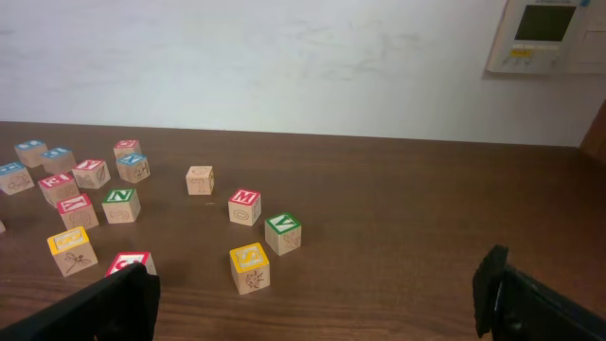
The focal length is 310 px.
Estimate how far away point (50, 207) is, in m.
0.39
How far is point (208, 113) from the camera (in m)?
0.61
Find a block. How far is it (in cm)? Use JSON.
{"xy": [249, 260], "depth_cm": 28.5}
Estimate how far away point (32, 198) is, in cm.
40.5
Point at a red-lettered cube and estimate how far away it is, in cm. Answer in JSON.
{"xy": [77, 211], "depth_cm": 34.3}
